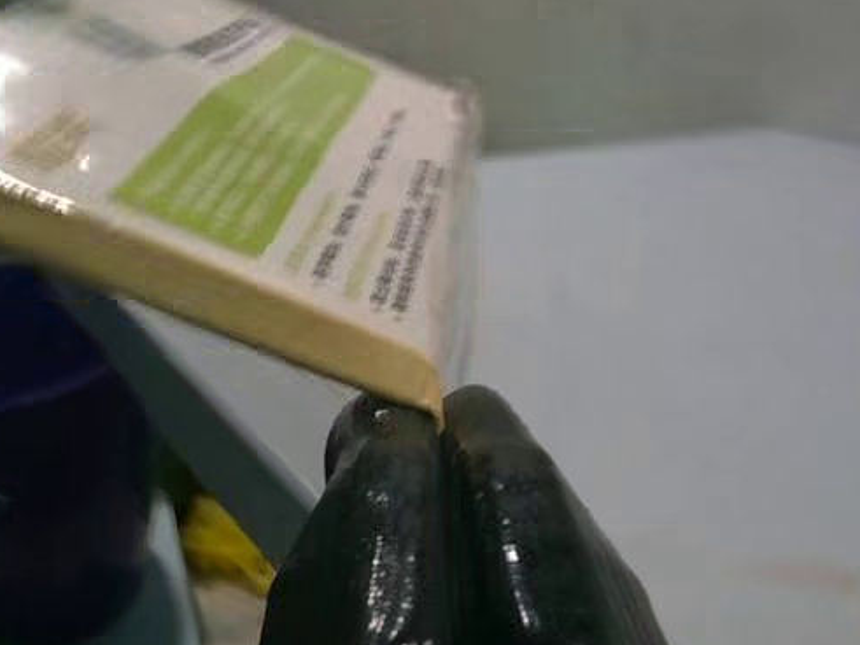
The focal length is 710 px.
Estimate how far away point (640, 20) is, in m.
0.864
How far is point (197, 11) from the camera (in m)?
0.157
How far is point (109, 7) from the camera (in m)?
0.138
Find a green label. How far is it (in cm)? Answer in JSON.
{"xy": [232, 169], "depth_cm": 11.2}
